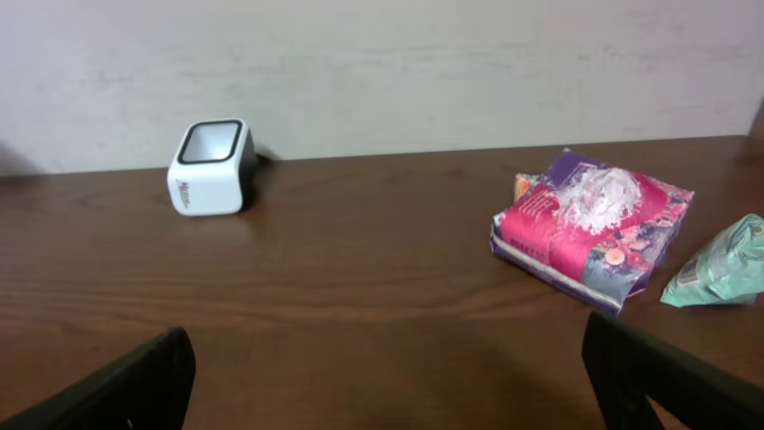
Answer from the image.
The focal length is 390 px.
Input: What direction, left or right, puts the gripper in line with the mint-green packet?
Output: right
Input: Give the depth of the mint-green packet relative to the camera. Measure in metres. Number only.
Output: 0.289
